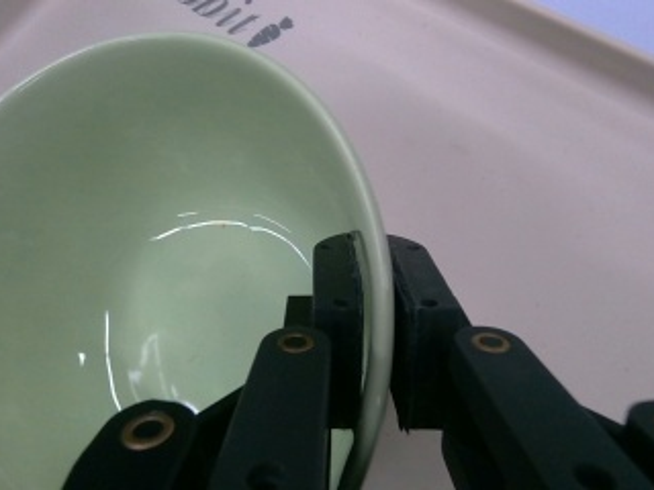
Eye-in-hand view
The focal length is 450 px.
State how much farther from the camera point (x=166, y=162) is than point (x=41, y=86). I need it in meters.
0.024 m
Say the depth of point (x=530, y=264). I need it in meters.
0.128 m
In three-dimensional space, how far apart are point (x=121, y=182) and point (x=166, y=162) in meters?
0.016 m
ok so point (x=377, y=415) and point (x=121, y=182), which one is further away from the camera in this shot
Point (x=121, y=182)
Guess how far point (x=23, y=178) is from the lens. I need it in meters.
0.114 m
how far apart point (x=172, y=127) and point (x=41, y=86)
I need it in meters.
0.030 m
